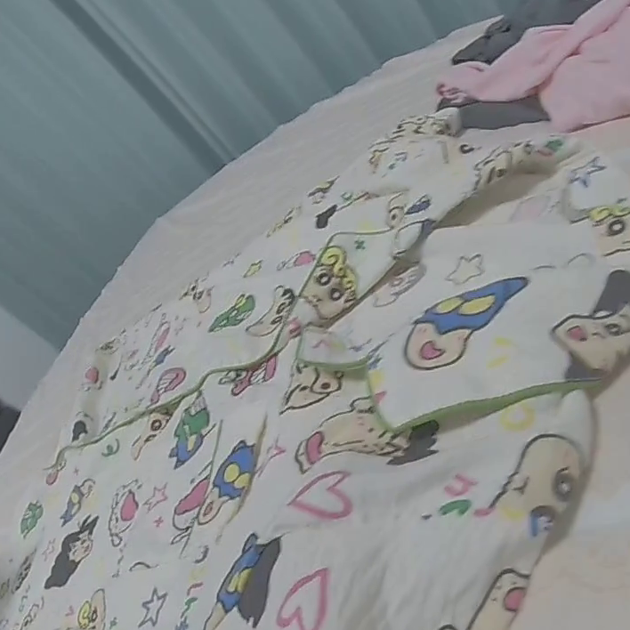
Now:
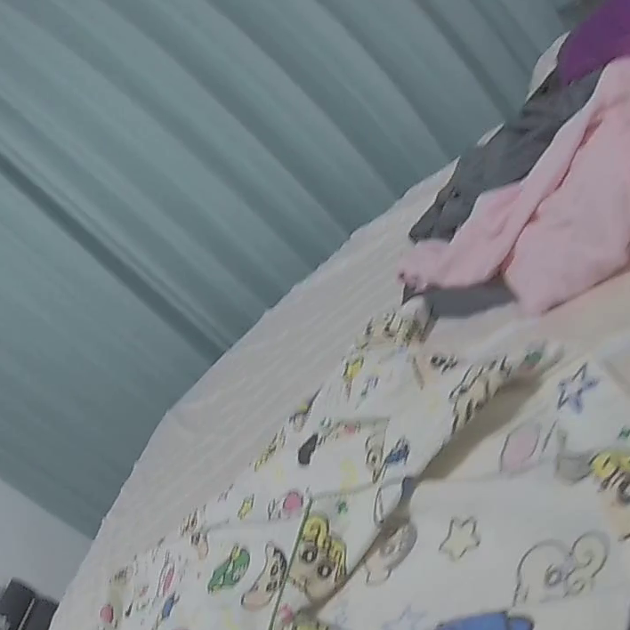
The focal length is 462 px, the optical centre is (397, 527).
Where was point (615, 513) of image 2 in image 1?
[602, 240]
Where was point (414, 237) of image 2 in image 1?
[456, 61]
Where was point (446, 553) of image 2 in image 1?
[452, 280]
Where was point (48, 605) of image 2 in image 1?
[12, 412]
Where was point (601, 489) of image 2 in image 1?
[594, 226]
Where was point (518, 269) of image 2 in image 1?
[552, 92]
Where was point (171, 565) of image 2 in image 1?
[167, 325]
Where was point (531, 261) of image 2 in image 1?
[566, 87]
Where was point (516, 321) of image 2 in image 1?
[543, 132]
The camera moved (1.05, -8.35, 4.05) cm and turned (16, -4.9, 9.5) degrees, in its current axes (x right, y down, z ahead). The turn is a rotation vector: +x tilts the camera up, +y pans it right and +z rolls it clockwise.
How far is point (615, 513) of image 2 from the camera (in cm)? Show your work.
Same point in image 1: (602, 240)
Lens distortion: too large to triangulate
Depth ≈ 15.4 cm
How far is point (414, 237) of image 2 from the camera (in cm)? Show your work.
Same point in image 1: (456, 61)
Lens distortion: too large to triangulate
Depth ≈ 48.8 cm
